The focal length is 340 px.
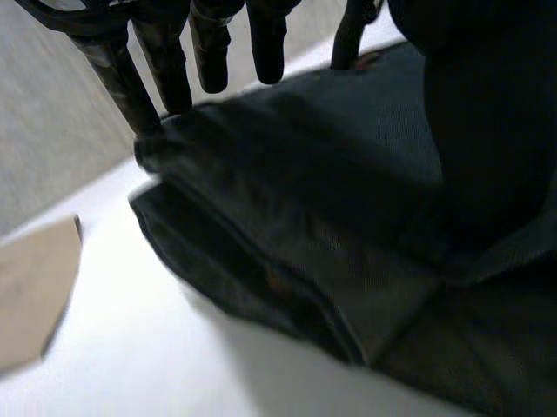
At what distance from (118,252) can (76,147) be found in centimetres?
35.6

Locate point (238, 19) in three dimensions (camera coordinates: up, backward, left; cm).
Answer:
(36.6, -64.5, 7.7)

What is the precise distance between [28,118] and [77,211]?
0.615ft

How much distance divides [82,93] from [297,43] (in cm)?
43.1

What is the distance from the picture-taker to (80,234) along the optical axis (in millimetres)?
388

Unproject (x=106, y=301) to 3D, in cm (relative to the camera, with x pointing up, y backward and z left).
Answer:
(-6.7, -25.2, 12.8)

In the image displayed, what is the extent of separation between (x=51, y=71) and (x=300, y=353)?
0.587 m

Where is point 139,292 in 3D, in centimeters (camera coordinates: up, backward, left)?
(-5.8, -24.5, 10.0)

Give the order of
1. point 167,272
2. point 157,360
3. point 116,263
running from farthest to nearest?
1. point 116,263
2. point 167,272
3. point 157,360

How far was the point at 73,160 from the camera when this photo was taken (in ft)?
1.874

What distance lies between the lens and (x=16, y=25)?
48.8 centimetres

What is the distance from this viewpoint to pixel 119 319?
0.229 metres

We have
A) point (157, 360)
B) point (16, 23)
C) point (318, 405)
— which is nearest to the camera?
point (318, 405)

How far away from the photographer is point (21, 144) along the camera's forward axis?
0.528m

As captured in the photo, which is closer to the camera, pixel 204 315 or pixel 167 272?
pixel 204 315

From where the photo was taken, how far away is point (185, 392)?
0.541ft

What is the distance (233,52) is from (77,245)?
47.8 centimetres

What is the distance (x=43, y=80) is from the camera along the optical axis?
1.706ft

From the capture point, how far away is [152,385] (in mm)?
176

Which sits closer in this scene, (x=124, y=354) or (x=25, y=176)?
(x=124, y=354)

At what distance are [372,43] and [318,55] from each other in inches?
5.13

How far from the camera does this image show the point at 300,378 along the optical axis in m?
0.147
